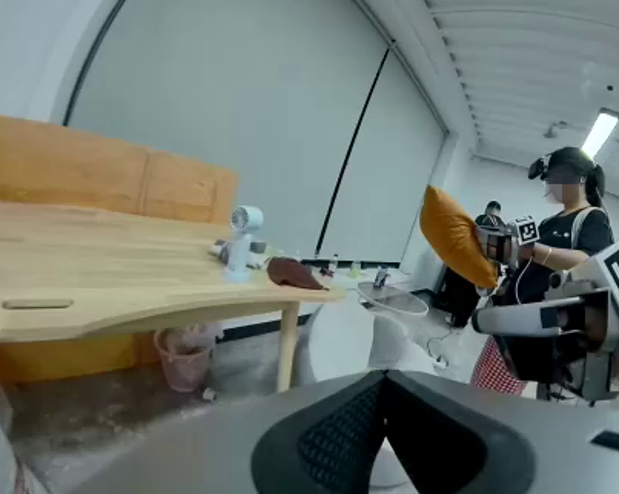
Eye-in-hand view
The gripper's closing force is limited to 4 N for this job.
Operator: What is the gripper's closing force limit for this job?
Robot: 4 N
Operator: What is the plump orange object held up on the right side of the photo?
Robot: a pillow or cushion
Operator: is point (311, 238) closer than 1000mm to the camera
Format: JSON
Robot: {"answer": false}
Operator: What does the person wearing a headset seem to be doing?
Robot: handling a cushion with hand-held grippers
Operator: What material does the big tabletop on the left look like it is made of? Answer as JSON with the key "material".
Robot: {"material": "wood"}
